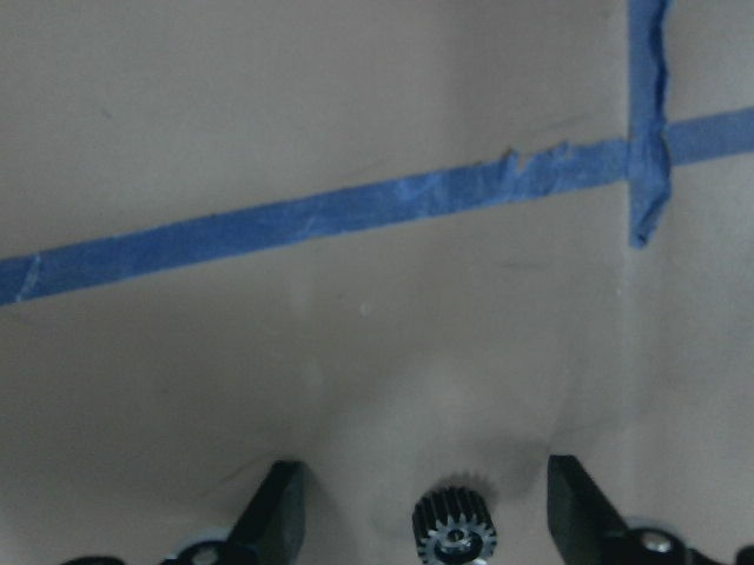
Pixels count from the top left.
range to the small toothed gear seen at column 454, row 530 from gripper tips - 2 centimetres
